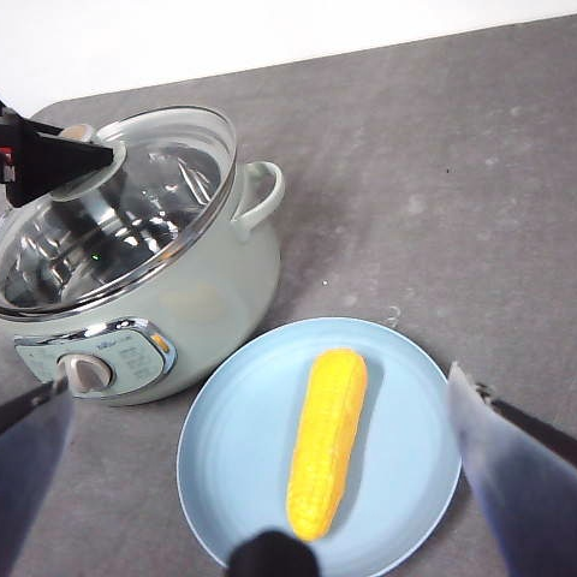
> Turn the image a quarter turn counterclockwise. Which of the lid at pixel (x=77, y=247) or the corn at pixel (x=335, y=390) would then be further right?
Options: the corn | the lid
the corn
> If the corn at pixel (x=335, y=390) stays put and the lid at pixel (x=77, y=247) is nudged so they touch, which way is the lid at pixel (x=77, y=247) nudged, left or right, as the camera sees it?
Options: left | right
right
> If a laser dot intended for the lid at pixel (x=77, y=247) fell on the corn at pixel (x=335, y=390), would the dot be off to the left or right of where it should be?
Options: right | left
right
